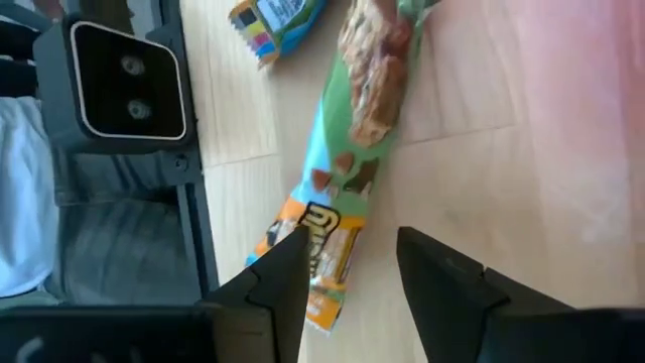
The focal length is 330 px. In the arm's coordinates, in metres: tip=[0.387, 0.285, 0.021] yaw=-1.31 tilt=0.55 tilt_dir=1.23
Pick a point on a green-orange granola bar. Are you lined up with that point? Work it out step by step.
Green-orange granola bar: at (348, 151)
Where the gripper would land: (361, 235)
Error right in the picture ≈ -0.002 m
Error up in the picture ≈ 0.028 m
Picture right, in the arm's axes = (cos(yaw), sin(yaw)) = (cos(-1.31), sin(-1.31)) = (0.258, -0.966)
Picture up, in the arm's axes = (-sin(yaw), cos(yaw)) = (0.966, 0.258)
Move = error right × picture right + error up × picture up = -0.002 × (0.258, -0.966) + 0.028 × (0.966, 0.258) = (0.027, 0.009) m
New position = tip + move = (0.387, 0.285) + (0.027, 0.009) = (0.414, 0.294) m
Distance to move = √(0.027² + 0.009²) = 0.028 m
Lined up (within 0.02 m)? 0.028 ≥ 0.02, so no
